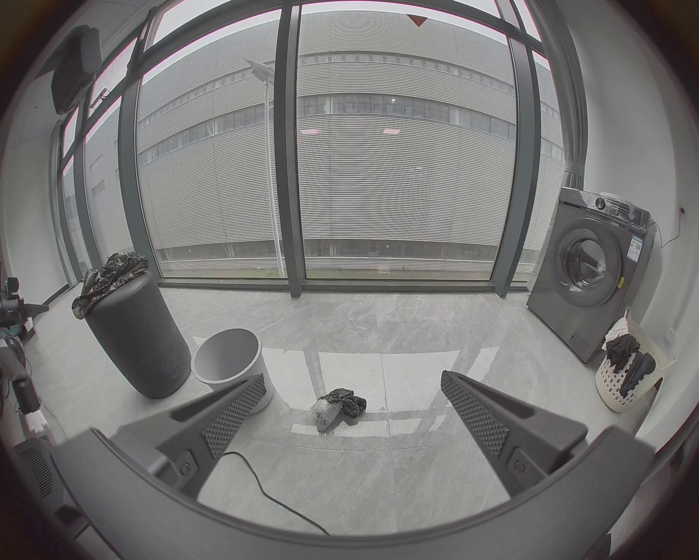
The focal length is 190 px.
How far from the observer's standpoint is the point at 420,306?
1.08m

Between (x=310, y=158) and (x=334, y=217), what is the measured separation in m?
0.36

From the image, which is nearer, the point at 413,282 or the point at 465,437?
the point at 465,437

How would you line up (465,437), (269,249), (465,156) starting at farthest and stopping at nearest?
(269,249)
(465,156)
(465,437)

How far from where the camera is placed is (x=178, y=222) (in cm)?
108.6

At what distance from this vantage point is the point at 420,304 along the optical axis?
1.10 m

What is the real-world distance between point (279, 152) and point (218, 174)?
48.3 centimetres

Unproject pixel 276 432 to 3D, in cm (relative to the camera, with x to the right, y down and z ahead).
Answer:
(-23.1, 48.3, 48.5)

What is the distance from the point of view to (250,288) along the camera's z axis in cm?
126.2

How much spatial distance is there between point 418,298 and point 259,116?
1.46m

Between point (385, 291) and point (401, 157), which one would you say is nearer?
point (401, 157)

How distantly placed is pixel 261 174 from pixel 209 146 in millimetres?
440

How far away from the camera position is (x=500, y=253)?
1082mm

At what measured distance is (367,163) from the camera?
928 millimetres

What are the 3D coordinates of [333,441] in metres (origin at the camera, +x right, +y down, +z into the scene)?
(-0.048, 0.488, 0.473)

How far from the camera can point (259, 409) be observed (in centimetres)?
53.6

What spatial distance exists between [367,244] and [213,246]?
1.10 meters

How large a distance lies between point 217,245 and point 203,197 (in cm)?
35.2

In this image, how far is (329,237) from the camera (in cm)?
113.7

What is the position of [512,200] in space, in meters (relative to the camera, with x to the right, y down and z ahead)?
(1.034, -0.513, 0.899)

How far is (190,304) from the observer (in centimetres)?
107.3

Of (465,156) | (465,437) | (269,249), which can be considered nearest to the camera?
(465,437)

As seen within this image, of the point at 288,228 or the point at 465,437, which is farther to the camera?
the point at 288,228
